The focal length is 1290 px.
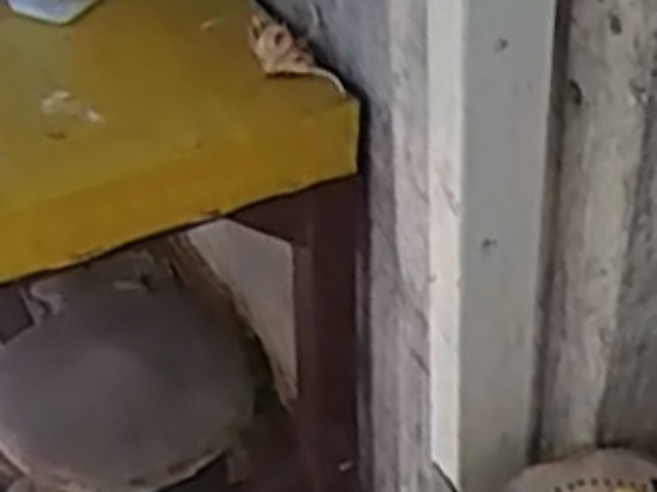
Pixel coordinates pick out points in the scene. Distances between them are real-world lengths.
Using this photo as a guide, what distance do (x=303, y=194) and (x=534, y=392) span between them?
1.433 feet

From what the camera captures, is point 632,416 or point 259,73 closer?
point 632,416

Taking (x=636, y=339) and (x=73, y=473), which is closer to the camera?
(x=636, y=339)

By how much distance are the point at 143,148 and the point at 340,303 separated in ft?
1.080

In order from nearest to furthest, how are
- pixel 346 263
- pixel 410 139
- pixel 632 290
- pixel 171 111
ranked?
pixel 632 290, pixel 410 139, pixel 171 111, pixel 346 263

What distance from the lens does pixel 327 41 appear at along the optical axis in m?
1.255

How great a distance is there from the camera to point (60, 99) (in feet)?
3.957

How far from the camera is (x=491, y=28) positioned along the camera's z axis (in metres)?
0.667

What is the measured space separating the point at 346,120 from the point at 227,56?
13.3 cm

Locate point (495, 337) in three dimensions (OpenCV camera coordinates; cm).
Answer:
(10.8, 5.9, 83.2)

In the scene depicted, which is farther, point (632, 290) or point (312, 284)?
point (312, 284)

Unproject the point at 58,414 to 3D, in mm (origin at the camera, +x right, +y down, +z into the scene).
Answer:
(-278, 173, 1329)

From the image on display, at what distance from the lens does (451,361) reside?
833 mm

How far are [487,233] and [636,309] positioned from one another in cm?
10.5

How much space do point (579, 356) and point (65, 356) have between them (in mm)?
700

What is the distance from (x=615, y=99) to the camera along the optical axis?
700 mm

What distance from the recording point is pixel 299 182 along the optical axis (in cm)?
123.4

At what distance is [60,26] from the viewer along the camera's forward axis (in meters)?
1.320

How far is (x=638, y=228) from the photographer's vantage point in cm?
73.4

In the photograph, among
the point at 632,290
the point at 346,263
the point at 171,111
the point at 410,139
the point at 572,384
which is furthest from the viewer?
the point at 346,263

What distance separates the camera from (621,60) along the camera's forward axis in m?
0.681

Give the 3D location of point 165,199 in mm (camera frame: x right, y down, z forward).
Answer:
(-150, -43, 1185)

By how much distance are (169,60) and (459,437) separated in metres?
0.527
